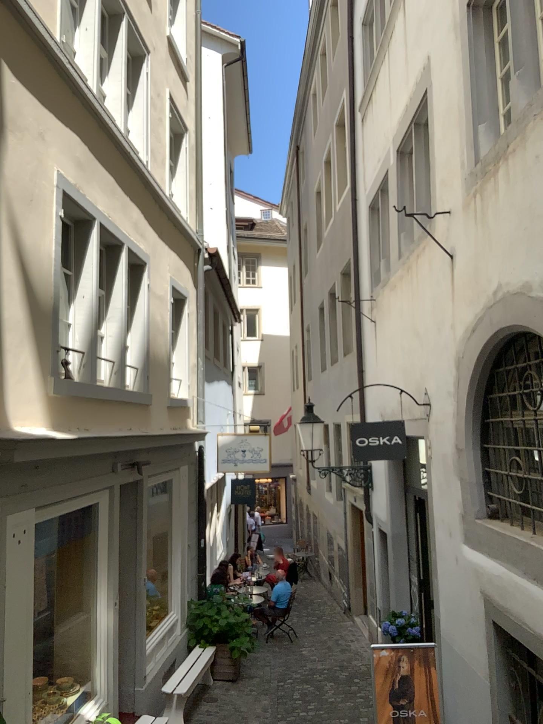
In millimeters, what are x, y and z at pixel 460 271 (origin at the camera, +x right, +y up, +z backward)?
(1532, 719, -4945)

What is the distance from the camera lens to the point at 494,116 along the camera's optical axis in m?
4.38

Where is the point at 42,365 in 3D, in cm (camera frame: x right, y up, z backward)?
(-169, -4, -447)

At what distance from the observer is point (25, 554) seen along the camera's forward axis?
160 inches

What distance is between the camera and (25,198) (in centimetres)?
433

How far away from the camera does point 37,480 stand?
4.34 meters

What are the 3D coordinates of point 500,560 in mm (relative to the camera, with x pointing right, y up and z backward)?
(1697, -1490, -4527)

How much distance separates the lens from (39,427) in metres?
4.38

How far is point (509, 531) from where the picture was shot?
445 centimetres

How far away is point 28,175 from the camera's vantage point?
440cm

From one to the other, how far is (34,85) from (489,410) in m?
4.42

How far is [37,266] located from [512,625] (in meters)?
4.37

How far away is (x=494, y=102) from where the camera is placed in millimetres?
4402

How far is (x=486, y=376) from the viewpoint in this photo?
4.78 meters
